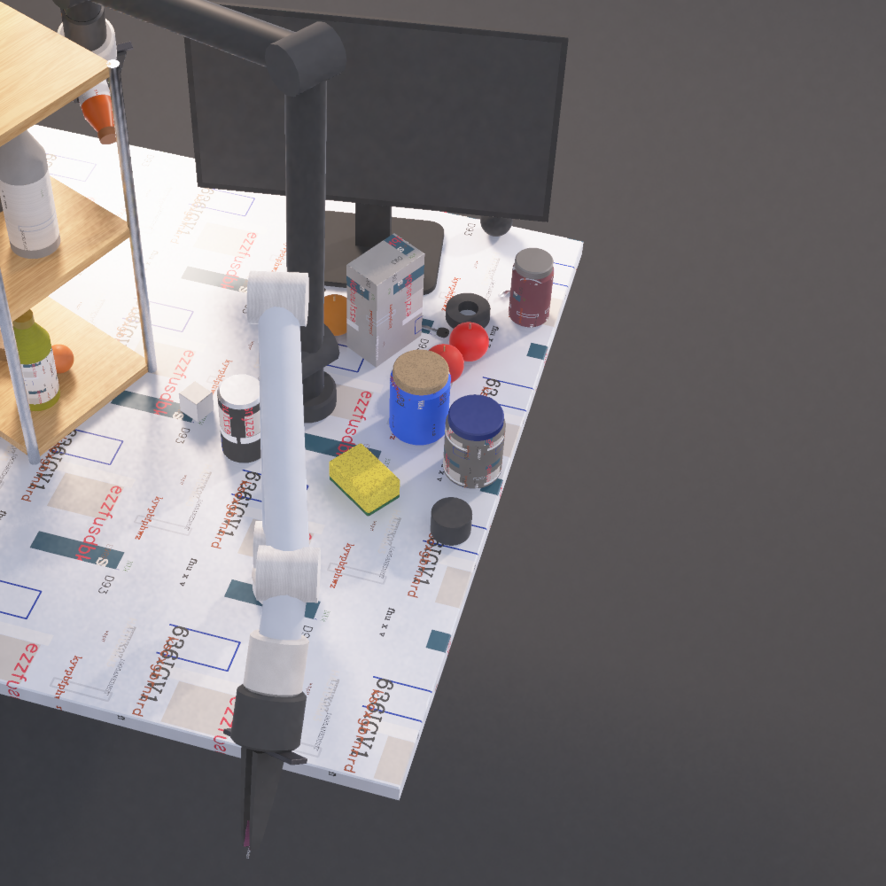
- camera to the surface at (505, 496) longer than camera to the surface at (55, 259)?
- Yes.
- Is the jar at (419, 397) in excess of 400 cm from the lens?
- No.
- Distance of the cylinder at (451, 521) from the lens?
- Approximately 233 cm.
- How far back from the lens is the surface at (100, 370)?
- That's 252 cm.
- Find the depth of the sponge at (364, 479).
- 237 cm.
